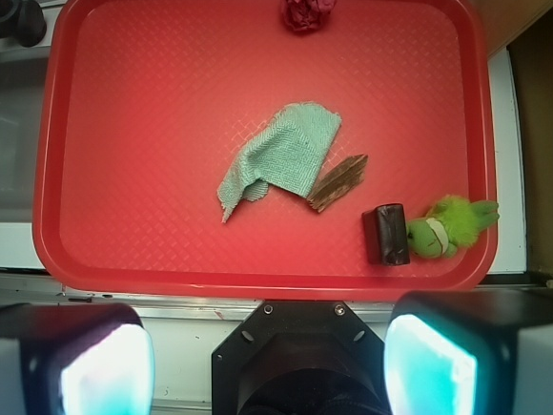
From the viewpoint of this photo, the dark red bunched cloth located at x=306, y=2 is 295mm away.
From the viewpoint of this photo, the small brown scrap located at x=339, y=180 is 290mm away.
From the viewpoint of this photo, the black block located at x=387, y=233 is 259mm away.
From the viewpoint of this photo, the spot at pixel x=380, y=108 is 308mm away.
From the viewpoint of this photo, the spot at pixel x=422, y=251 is 267mm away.
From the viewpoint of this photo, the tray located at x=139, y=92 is 298mm away.
